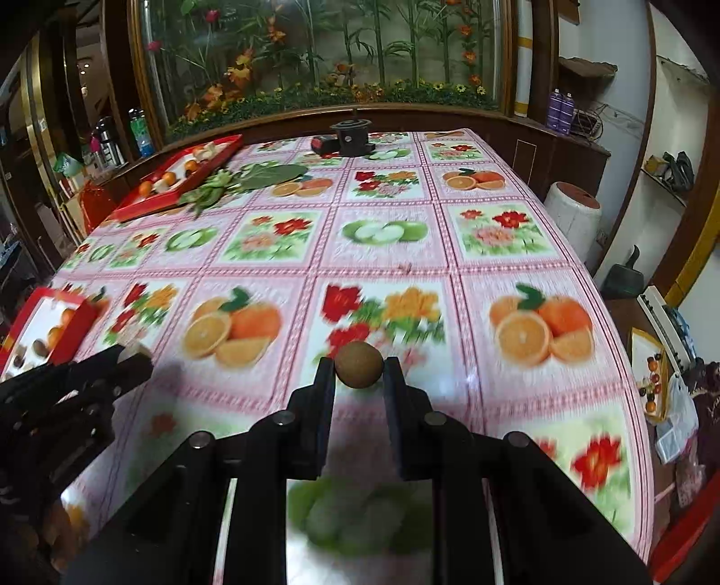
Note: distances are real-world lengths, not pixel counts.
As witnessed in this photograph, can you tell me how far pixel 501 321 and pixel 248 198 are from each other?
33.1 centimetres

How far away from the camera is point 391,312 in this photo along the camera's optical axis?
0.190 meters

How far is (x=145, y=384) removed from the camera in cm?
15.6

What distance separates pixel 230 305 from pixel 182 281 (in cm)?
7.6

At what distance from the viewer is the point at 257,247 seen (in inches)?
10.02

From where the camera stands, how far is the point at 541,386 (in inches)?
5.14

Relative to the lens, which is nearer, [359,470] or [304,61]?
[359,470]

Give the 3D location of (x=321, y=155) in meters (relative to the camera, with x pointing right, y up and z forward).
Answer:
(-0.061, 0.244, 0.435)

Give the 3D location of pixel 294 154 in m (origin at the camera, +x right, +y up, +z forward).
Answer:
(-0.113, 0.262, 0.455)

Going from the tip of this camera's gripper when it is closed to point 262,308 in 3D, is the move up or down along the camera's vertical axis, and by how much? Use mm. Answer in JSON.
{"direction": "up", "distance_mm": 28}

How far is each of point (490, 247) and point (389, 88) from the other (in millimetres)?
1086

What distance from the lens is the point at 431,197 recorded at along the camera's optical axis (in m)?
0.294

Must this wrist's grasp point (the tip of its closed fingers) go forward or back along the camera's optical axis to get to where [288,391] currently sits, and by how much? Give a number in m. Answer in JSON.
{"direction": "forward", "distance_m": 0.026}

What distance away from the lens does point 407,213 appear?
27.7 centimetres

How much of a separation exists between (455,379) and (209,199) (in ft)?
1.245

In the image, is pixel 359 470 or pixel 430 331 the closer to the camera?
pixel 359 470

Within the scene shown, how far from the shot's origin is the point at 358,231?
0.261 meters

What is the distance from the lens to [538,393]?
5.04 inches

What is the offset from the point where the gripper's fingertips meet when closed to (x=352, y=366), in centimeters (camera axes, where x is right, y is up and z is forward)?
(-0.3, 0.9, -2.1)

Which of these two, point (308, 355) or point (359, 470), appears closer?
point (359, 470)

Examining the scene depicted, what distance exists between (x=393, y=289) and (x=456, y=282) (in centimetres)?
4.9

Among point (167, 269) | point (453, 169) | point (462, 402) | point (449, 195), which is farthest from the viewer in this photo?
point (453, 169)

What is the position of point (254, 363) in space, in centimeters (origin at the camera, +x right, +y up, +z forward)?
(-6.7, -4.3, 16.9)

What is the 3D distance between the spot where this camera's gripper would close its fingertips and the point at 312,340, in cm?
5.9

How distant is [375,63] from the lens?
2.813ft

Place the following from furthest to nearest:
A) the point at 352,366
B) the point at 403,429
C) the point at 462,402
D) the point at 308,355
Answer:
the point at 308,355 → the point at 462,402 → the point at 352,366 → the point at 403,429

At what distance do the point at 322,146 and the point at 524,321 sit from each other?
0.416 m
